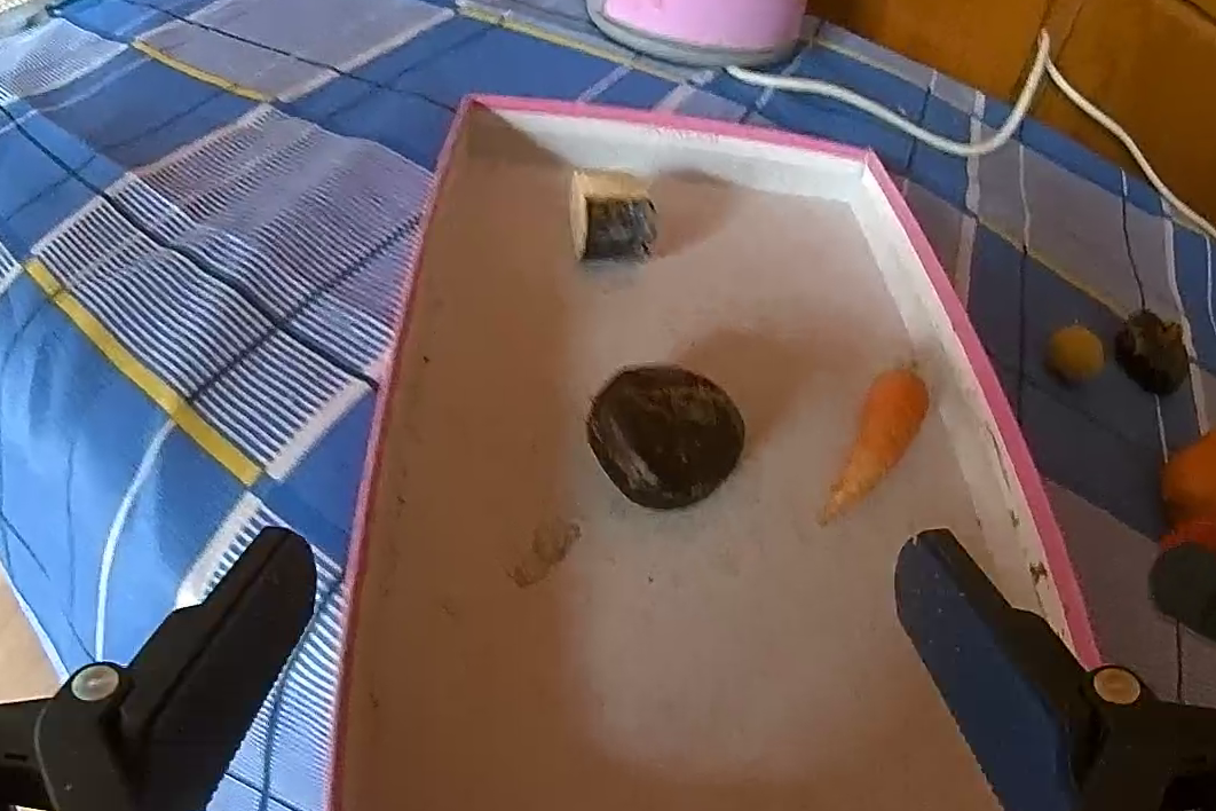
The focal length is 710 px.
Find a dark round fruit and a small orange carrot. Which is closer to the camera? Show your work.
Dark round fruit: pixel (663, 428), depth ~ 18.4 cm
Small orange carrot: pixel (892, 414), depth ~ 20.9 cm
Comparison: 18.4 < 20.9
Closer: dark round fruit
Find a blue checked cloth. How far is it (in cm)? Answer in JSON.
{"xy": [141, 222], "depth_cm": 24.6}
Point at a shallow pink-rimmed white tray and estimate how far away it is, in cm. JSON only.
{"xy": [669, 770], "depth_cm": 14.2}
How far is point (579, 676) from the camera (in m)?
0.156
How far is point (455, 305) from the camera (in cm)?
23.6
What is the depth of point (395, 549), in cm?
17.1
